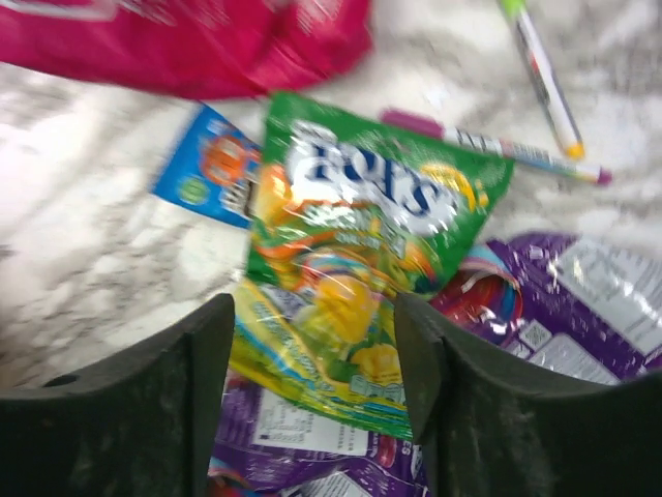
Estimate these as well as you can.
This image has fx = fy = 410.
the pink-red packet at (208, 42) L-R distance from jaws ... left by 7.0 centimetres
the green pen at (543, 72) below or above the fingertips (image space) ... above
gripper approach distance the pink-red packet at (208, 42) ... 18.6 centimetres
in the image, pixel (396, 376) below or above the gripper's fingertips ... below
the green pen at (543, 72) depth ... 24.7 centimetres
